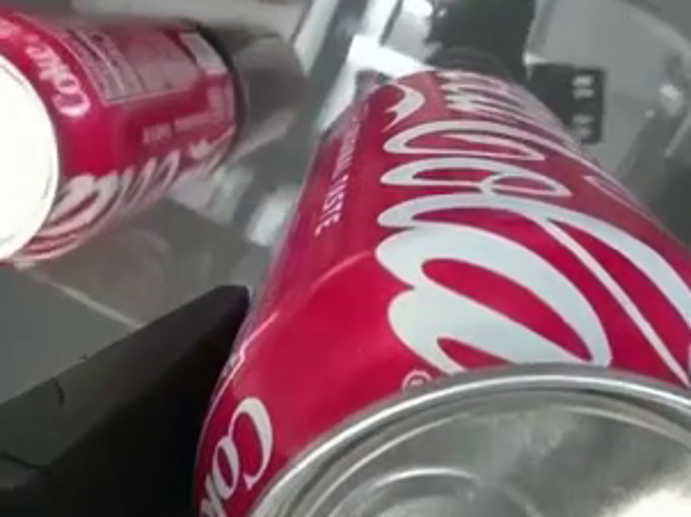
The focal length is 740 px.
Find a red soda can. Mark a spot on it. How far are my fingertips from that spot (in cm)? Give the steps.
Where the fingertips would meet: at (491, 323), depth ≈ 11.0 cm
Red soda can: at (17, 124), depth ≈ 16.5 cm
Ahead = object depth - fingertip depth = 16.5 - 11.0 = 5.5 cm
Right of the fingertips ≈ -10.1 cm
Down from the fingertips ≈ -3.5 cm
Total distance = √(ahead² + right² + down²) = √(5.5² + (-10.1)² + (-3.5)²) = 12.0 cm
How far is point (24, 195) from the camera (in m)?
0.167
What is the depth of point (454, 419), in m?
0.060
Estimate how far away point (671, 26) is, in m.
0.272
